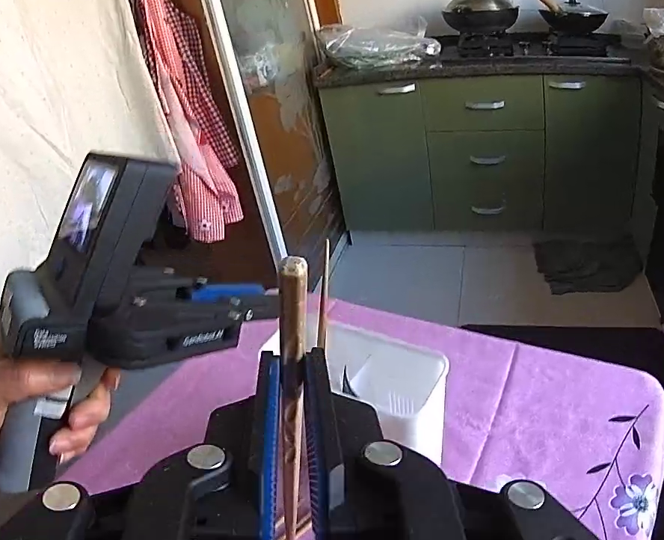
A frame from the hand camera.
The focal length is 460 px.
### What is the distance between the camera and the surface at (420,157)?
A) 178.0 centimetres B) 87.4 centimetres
A

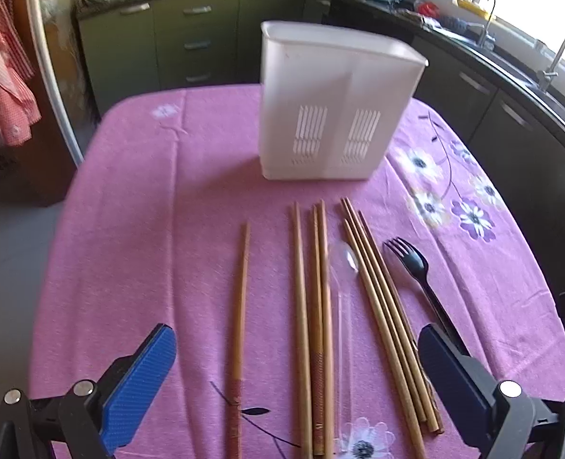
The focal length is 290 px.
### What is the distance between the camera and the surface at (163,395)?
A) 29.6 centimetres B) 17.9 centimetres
B

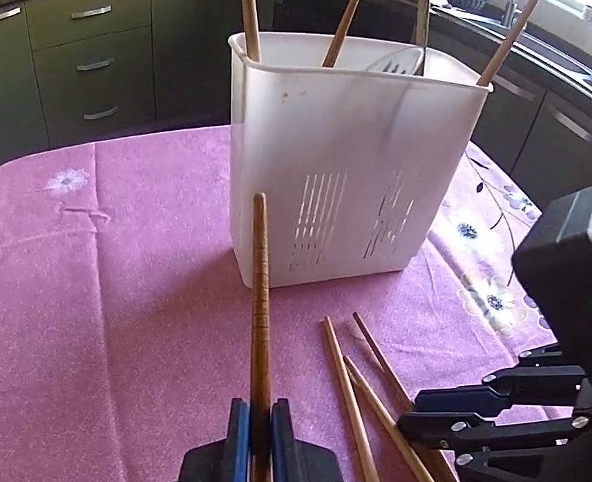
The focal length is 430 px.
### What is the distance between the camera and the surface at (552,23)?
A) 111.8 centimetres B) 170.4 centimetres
A

